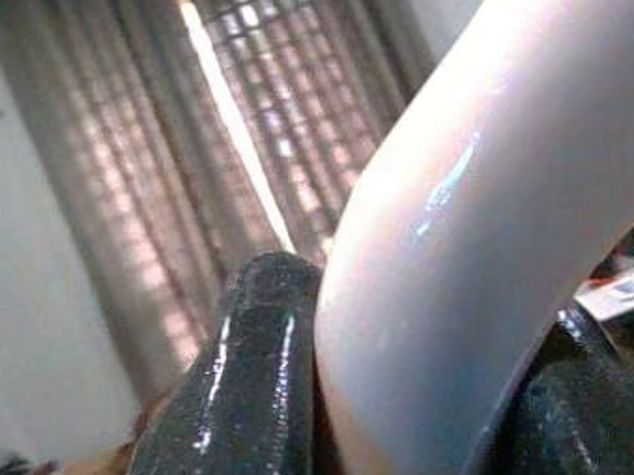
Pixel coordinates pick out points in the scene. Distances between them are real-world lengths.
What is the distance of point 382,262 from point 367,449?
0.02 m

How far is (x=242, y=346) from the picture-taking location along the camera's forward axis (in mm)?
67

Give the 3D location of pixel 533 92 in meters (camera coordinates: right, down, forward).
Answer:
(0.018, -0.012, 0.062)

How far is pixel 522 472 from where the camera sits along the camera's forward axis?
63 mm

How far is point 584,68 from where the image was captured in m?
0.06

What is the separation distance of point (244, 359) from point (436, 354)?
1.7cm

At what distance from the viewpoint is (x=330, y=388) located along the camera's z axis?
69 millimetres

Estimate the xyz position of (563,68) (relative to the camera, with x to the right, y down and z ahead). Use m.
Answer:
(0.020, -0.014, 0.061)

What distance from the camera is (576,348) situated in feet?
0.22

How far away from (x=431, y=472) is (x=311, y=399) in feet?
0.04

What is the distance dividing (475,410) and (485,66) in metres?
0.03

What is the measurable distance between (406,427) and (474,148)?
0.03 meters

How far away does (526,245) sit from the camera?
6.3cm

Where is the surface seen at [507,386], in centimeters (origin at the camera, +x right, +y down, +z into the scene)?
(1.7, 1.3, 6.6)

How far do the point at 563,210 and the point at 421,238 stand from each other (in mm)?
12

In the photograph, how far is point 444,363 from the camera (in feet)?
0.21

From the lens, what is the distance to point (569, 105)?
0.201 feet

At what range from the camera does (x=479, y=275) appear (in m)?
0.06
